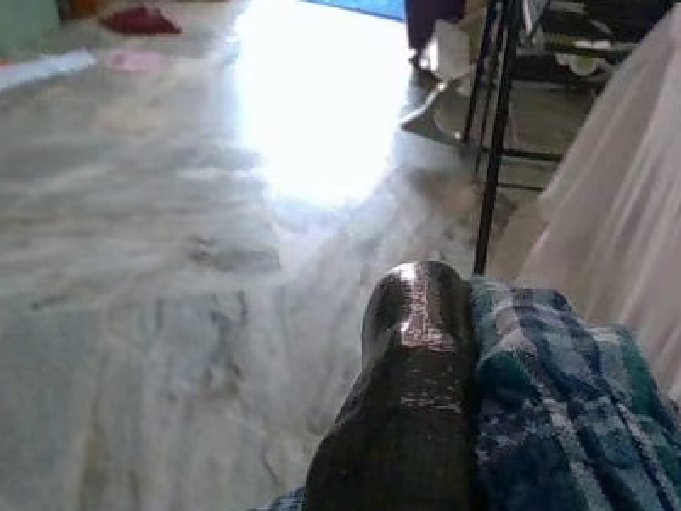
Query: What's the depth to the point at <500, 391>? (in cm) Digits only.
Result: 6.7
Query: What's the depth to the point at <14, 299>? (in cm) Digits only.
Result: 119.4
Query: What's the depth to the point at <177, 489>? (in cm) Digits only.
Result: 94.4
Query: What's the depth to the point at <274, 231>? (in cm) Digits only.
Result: 134.7
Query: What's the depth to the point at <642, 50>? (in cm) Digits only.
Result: 48.8
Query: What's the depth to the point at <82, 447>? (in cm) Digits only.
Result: 98.9
